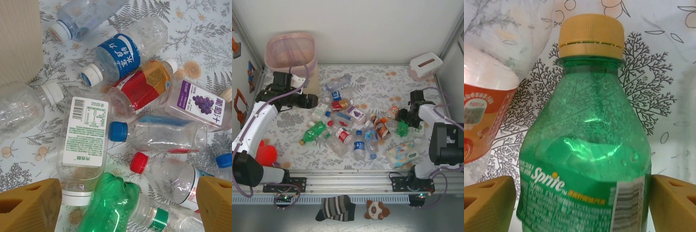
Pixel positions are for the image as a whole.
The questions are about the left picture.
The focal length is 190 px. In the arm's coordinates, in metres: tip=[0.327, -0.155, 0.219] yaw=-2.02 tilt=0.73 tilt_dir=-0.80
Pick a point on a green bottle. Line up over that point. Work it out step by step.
Green bottle: at (110, 203)
Where the gripper would land: (91, 171)
Error right in the picture ≈ 0.025 m
Error up in the picture ≈ -0.040 m
Picture right, in the arm's axes = (cos(yaw), sin(yaw)) = (cos(-2.02), sin(-2.02)) = (-0.434, -0.901)
Picture up, in the arm's axes = (-sin(yaw), cos(yaw)) = (0.901, -0.434)
Move = error right * picture right + error up * picture up = 0.025 * (-0.434, -0.901) + (-0.040) * (0.901, -0.434) = (-0.047, -0.005) m
Goal = tip + move = (0.327, -0.155) + (-0.047, -0.005) = (0.280, -0.160) m
Distance to move = sqrt((-0.047)^2 + (-0.005)^2) = 0.047 m
Lined up before the move (within 0.02 m)? 0.047 >= 0.02, so no
